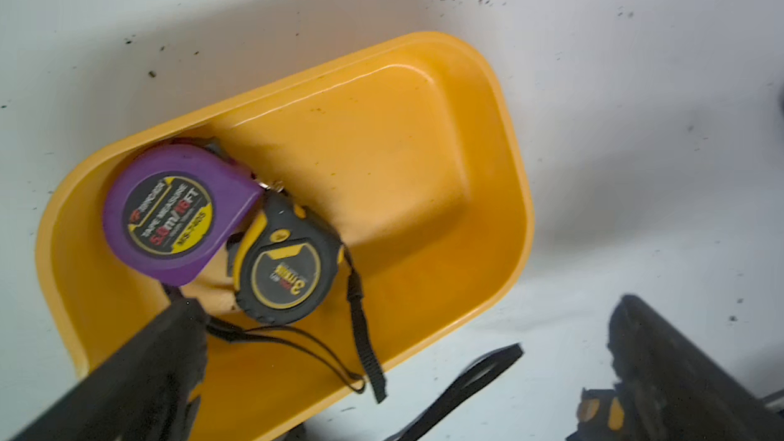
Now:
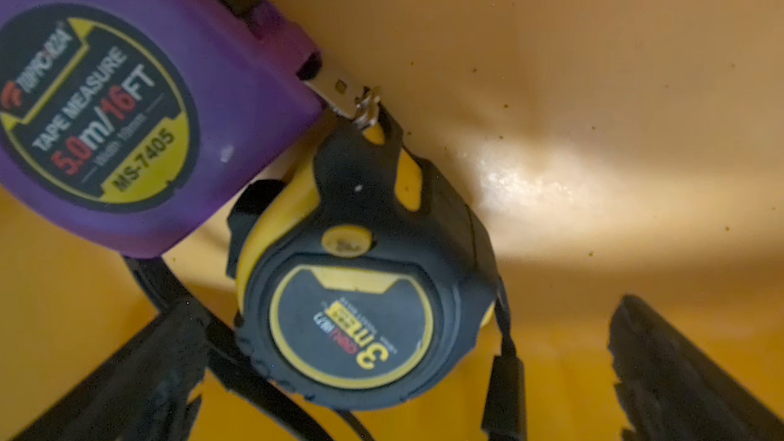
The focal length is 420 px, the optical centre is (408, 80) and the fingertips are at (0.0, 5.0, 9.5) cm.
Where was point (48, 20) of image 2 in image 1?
[155, 180]
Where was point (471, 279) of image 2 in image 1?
[330, 238]
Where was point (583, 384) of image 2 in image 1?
[393, 288]
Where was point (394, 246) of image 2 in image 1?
[298, 232]
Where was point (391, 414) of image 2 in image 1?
[310, 319]
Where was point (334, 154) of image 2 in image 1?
[270, 202]
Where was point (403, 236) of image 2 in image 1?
[301, 227]
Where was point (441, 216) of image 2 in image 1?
[314, 219]
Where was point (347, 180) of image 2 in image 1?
[277, 210]
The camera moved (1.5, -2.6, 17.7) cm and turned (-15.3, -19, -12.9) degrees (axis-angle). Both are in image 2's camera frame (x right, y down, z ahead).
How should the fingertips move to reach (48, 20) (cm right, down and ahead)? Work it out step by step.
Match in image 1: (155, 180)
Lens distortion: small
Corrected for the turn = (155, 180) rotated by (15.3, 19, 12.9) degrees = (318, 24)
Disparity in x = 318 − 48 = 270 px
Pixels from centre = 318 − 408 = -90 px
Depth = (focal length × move right − pixels from centre × move ahead) ÷ disparity = (420 × 1.5 − (-90) × 17.7) ÷ 270 = (630 − (-1593)) ÷ 270 = 2223 ÷ 270 = 8.2 cm
Right of the camera = (x − centre x) × depth ÷ focal length = (48 − 408) × 8.2 ÷ 420 = -7.0 cm
Down from the camera = (y − centre y) × depth ÷ focal length = (20 − 80) × 8.2 ÷ 420 = -1.2 cm
From the fingertips = (right, down, depth) − fingertips = (-7.0, -1.2, 8.2) − (0.0, 5.0, 9.5) = (-7.0, -6.2, -1.3) cm
Would closing now pinch that exact spot? no
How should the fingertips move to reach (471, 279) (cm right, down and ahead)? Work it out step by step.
Match in image 1: (330, 238)
Lens distortion: small
Corrected for the turn = (330, 238) rotated by (15.3, 19, 12.9) degrees = (452, 113)
Disparity in y = 113 − 279 = -166 px
Pixels from centre = 113 − 80 = 33 px
Depth = (focal length × move down − pixels from centre × move ahead) ÷ disparity = (420 × (-2.6) − 33 × 17.7) ÷ (-166) = (-1092 − 584.1) ÷ (-166) = -1676.1 ÷ (-166) = 10.1 cm
Right of the camera ≈ 1.5 cm
Down from the camera ≈ 4.5 cm
From the fingertips = (right, down, depth) − fingertips = (1.5, 4.5, 10.1) − (0.0, 5.0, 9.5) = (1.5, -0.5, 0.6) cm
Would closing now pinch that exact spot? maybe
